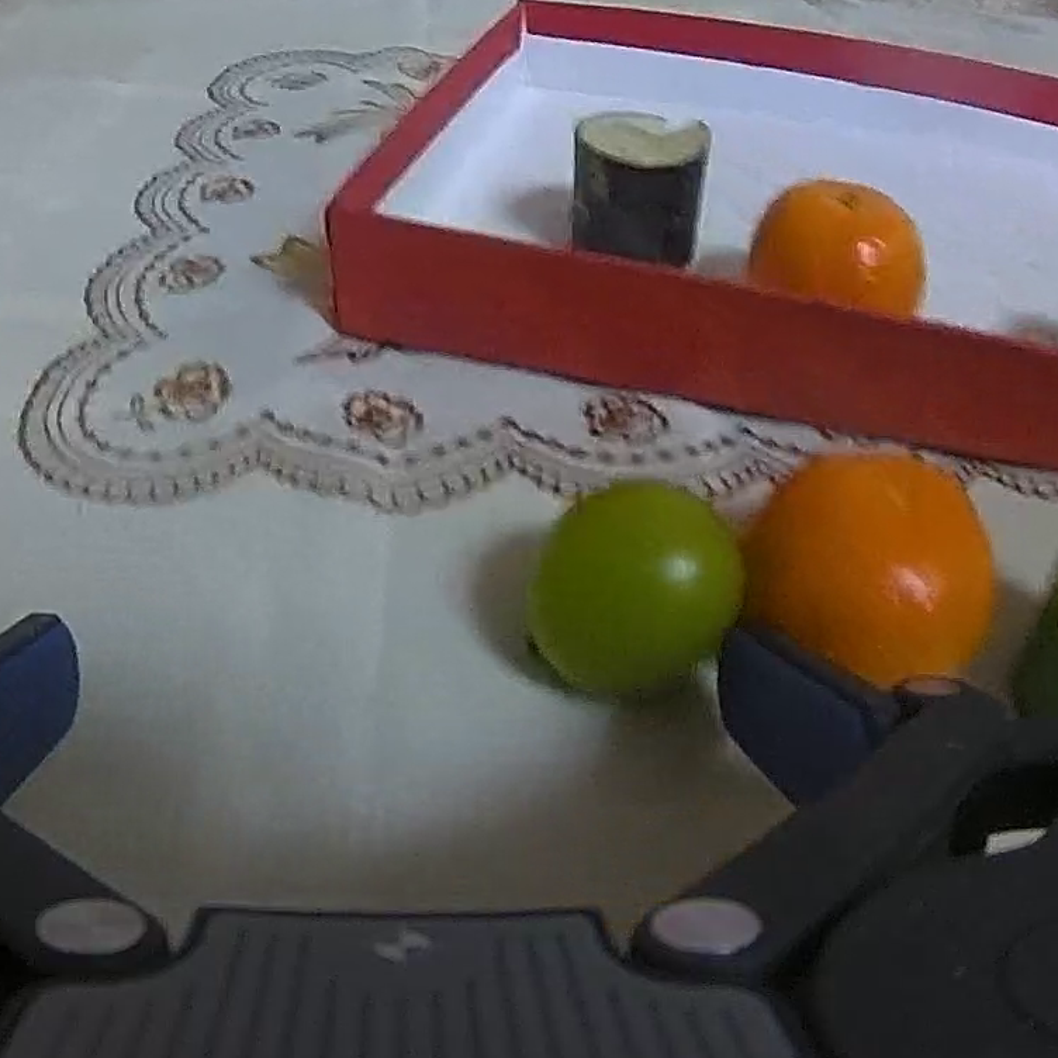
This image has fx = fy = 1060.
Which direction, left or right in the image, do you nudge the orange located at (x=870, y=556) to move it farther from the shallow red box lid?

left

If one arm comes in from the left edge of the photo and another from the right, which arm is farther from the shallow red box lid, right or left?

left

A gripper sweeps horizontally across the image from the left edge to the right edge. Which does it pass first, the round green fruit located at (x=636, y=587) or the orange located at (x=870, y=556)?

the round green fruit

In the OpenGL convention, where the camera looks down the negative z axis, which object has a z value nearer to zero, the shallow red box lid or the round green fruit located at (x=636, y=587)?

the round green fruit

